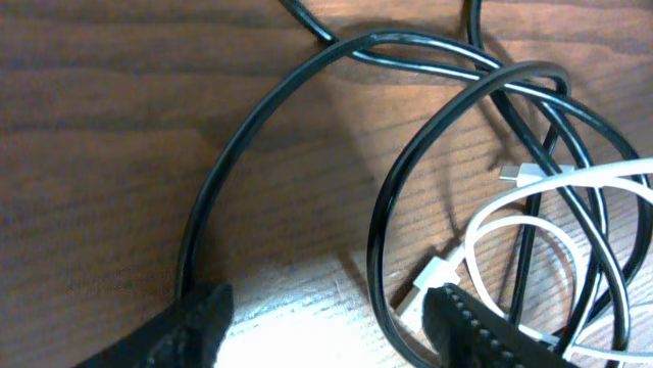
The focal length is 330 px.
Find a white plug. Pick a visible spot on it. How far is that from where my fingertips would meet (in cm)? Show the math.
Where the fingertips would meet: at (325, 301), depth ≈ 9.5 cm
White plug: at (439, 272), depth ≈ 11.9 cm
Forward = object depth - fingertip depth = 11.9 - 9.5 = 2.4 cm
Right of the fingertips ≈ 4.1 cm
Down from the fingertips ≈ -0.2 cm
Straight-line distance = sqrt(forward^2 + right^2 + down^2) = sqrt(2.4^2 + 4.1^2 + (-0.2)^2) = 4.8 cm
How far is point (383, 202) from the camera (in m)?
0.090
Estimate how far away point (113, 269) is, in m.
0.088
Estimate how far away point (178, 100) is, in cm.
9.0
